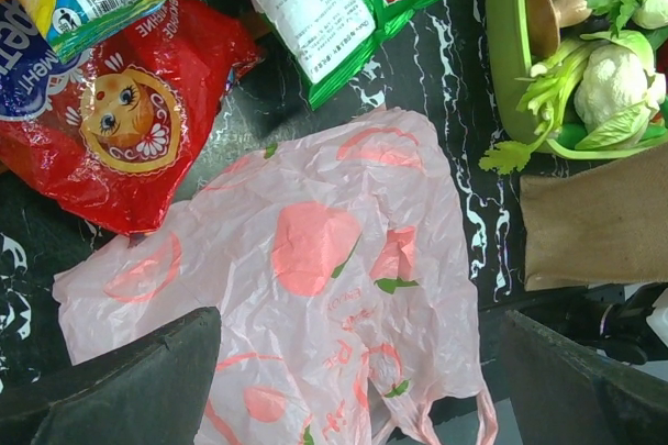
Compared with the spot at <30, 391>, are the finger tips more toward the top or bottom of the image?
Top
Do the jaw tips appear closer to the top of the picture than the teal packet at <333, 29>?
No
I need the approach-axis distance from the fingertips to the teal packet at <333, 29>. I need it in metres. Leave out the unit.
0.281
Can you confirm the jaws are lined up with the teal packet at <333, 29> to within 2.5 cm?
No
